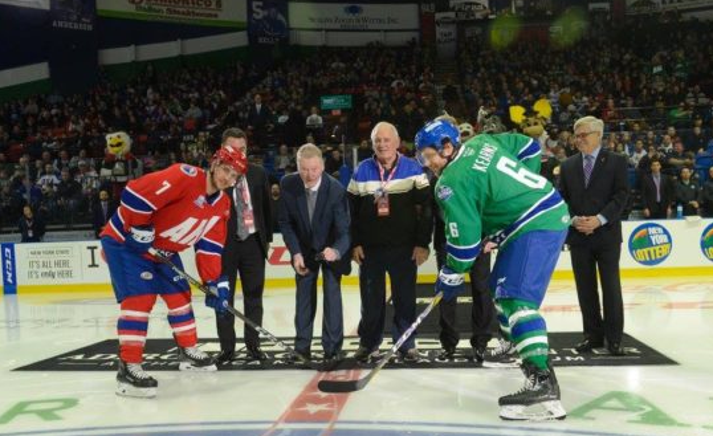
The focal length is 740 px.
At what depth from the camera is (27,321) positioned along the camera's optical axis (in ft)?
26.3

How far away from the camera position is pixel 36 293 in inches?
437

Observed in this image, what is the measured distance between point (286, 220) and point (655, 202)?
270 inches

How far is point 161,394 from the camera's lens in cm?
439

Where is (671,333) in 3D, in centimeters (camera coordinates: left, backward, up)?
(-249, -591, -91)

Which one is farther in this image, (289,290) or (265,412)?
(289,290)

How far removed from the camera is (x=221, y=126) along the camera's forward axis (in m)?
18.0

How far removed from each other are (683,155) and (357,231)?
7398 millimetres

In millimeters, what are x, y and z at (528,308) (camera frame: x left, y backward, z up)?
(-830, -3599, -436)

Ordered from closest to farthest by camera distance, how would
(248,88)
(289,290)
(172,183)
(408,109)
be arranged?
1. (172,183)
2. (289,290)
3. (408,109)
4. (248,88)

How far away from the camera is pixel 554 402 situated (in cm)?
360

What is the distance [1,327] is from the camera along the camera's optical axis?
24.9 feet

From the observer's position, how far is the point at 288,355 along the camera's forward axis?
5.31 meters

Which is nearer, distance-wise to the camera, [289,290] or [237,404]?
[237,404]

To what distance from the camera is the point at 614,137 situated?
36.1 feet

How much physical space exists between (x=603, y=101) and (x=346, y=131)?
668 cm

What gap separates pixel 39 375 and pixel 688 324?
515 cm

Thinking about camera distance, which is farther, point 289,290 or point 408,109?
point 408,109

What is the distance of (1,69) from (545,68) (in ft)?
53.5

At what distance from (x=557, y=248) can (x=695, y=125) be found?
30.0 feet

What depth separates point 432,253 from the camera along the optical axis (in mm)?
11128

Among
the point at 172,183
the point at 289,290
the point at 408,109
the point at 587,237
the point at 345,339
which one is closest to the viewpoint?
the point at 172,183

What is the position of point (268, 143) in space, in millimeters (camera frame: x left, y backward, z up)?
(1888, -15829, 1589)
